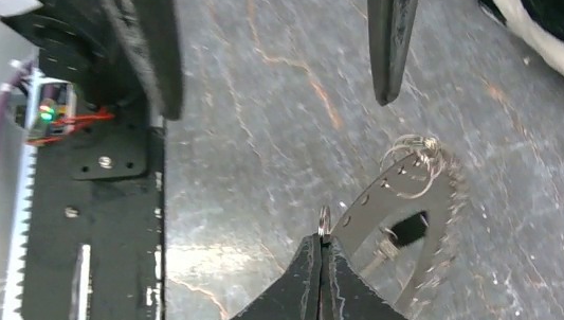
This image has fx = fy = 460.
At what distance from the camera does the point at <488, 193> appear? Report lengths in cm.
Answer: 41 cm.
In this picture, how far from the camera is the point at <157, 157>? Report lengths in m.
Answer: 0.44 m.
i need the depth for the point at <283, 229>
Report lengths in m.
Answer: 0.41 m.
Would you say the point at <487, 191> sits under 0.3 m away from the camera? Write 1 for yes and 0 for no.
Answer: 0
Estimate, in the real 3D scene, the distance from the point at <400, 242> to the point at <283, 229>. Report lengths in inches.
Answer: 4 in.
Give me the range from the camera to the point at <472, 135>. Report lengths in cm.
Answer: 44 cm.
